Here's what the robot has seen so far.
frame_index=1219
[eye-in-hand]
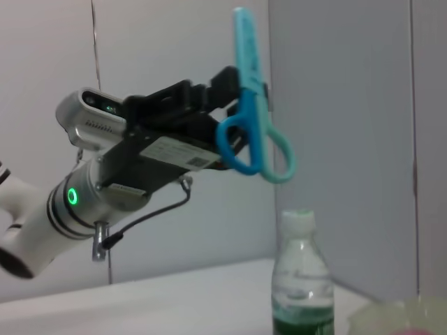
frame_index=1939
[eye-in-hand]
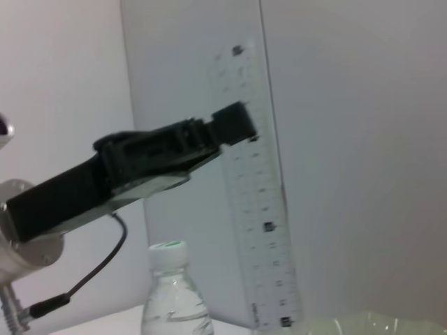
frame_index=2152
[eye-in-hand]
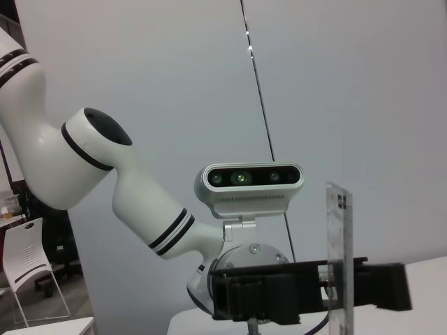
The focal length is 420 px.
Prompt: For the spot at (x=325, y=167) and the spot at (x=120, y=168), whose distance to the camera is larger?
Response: spot at (x=325, y=167)

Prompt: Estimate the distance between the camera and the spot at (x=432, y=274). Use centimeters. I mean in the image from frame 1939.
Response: 43

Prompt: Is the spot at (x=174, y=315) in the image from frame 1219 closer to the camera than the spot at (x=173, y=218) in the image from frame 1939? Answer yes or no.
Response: Yes

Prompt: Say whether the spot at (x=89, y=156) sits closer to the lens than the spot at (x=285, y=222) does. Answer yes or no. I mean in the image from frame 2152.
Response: Yes

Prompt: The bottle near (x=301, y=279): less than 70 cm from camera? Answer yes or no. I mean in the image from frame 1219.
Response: Yes

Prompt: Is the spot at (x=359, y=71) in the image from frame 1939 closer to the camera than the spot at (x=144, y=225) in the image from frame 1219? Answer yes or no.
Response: Yes

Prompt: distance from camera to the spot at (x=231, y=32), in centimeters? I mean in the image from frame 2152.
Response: 79

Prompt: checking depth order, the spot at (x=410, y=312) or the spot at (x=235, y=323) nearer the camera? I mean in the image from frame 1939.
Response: spot at (x=410, y=312)

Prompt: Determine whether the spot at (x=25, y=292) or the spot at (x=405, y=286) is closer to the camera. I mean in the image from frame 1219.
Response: spot at (x=405, y=286)

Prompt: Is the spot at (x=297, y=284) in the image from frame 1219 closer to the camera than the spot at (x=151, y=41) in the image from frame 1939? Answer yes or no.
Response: Yes

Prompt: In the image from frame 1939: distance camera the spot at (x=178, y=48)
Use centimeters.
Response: 73

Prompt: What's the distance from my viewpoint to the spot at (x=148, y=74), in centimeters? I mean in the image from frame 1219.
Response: 83

